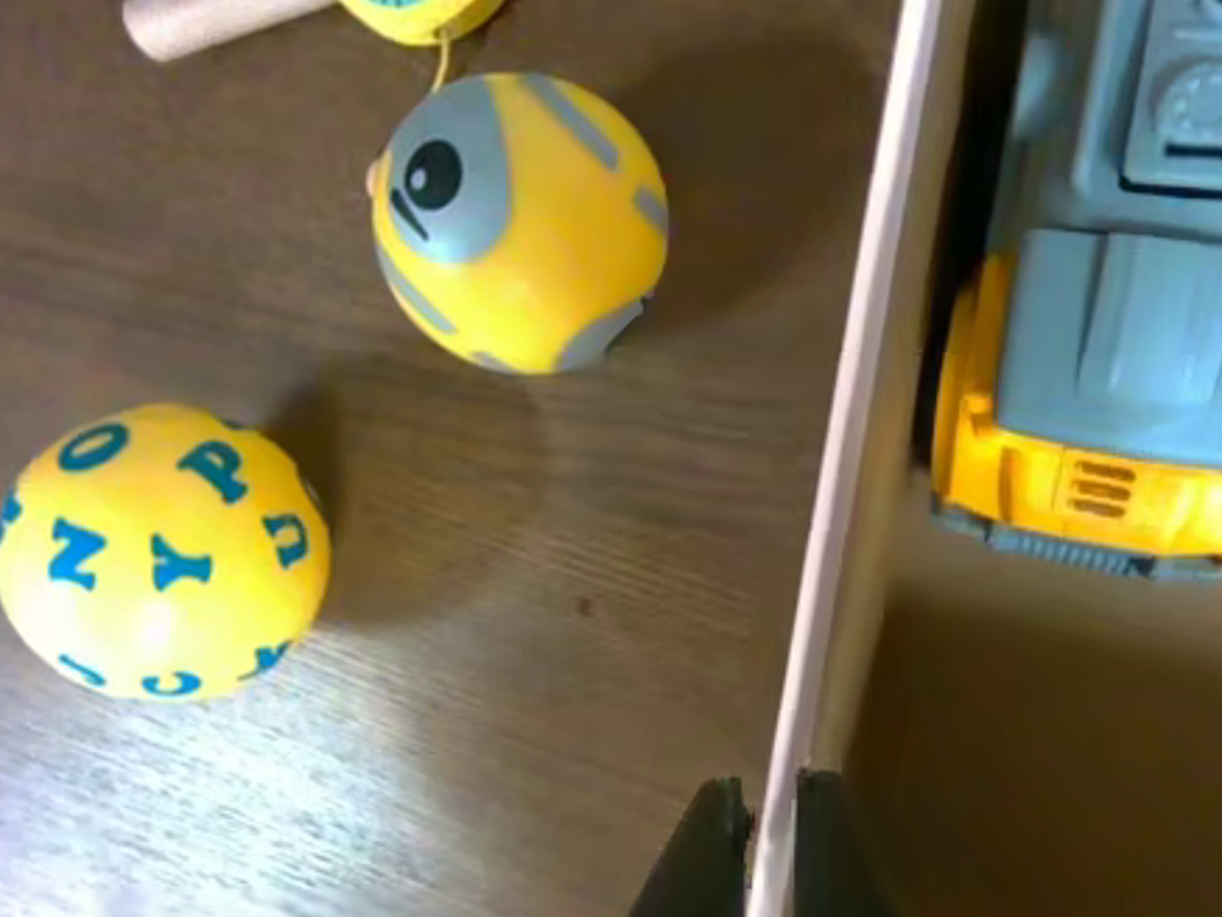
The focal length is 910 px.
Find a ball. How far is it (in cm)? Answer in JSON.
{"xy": [157, 526], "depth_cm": 18.2}
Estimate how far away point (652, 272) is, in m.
0.188
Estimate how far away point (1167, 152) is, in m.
0.121
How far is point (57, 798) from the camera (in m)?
0.266
